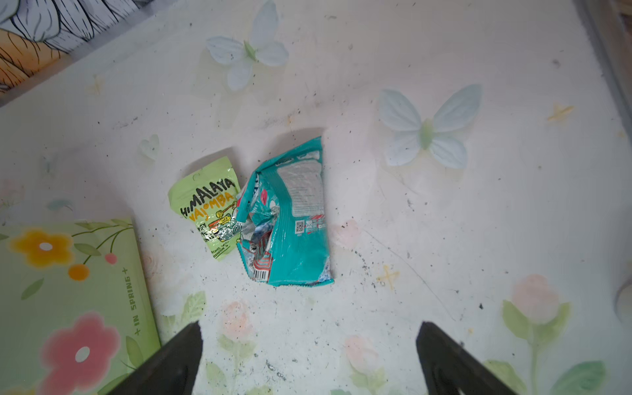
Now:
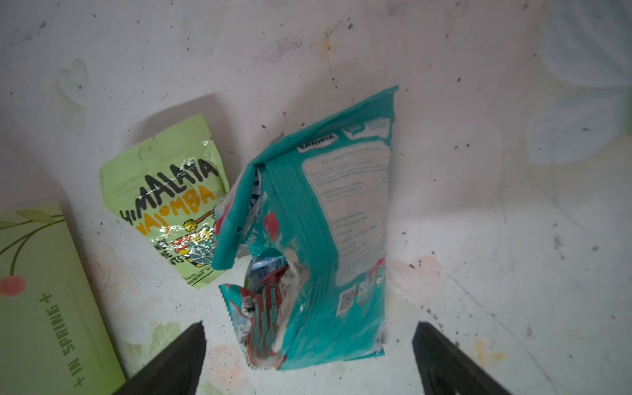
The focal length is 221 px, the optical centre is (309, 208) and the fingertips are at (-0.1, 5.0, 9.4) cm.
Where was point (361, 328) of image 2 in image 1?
[312, 250]
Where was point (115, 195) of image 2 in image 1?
[178, 200]
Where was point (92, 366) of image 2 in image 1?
[144, 325]
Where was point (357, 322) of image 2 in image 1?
[309, 244]
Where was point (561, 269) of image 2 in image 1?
[414, 216]
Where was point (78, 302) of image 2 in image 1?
[138, 280]
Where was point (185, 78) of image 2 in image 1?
[216, 140]
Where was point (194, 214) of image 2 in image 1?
[222, 207]
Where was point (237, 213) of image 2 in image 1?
[248, 194]
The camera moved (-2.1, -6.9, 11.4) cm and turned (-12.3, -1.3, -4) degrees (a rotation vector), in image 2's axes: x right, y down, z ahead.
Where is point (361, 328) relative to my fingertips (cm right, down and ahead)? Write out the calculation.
Same point in image 1: (312, 250)
Lens distortion: small
With the camera's turn undone = (312, 250) rotated by (12.3, 1.3, 4) degrees = (316, 202)
Disparity in y = 202 - 328 = -126 px
Pixels from centre = 202 - 208 = -6 px
Depth = (focal length · move down - pixels from centre · move ahead) / disparity = (221 · (-6.9) - (-6) · 11.4) / (-126) = (-1524.9 - (-68.4)) / (-126) = -1456.5 / (-126) = 11.6 cm
Right of the camera ≈ 2.7 cm
Down from the camera ≈ 5.9 cm
Offset = (right, down, depth) - fingertips = (2.7, 5.9, 11.6) - (-0.1, 5.0, 9.4) = (2.8, 0.9, 2.2) cm
Would the fingertips close on that exact spot? maybe
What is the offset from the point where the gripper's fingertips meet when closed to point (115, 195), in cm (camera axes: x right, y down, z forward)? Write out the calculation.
Same point in image 1: (178, 200)
Lens distortion: small
With the camera's turn undone = (178, 200) rotated by (12.3, 1.3, 4) degrees = (183, 143)
Disparity in x = 183 - 115 = 68 px
Pixels from centre = 183 - 309 = -126 px
Depth = (focal length · move right - pixels from centre · move ahead) / disparity = (221 · (-2.1) - (-126) · 11.4) / 68 = (-464.1 - (-1436.4)) / 68 = 972.3 / 68 = 14.3 cm
Right of the camera = (x - centre x) · depth / focal length = (115 - 309) · 14.3 / 221 = -12.6 cm
Down from the camera = (y - centre y) · depth / focal length = (195 - 208) · 14.3 / 221 = -0.8 cm
Offset = (right, down, depth) - fingertips = (-12.6, -0.8, 14.3) - (-0.1, 5.0, 9.4) = (-12.5, -5.8, 4.9) cm
Would the fingertips close on that exact spot? no
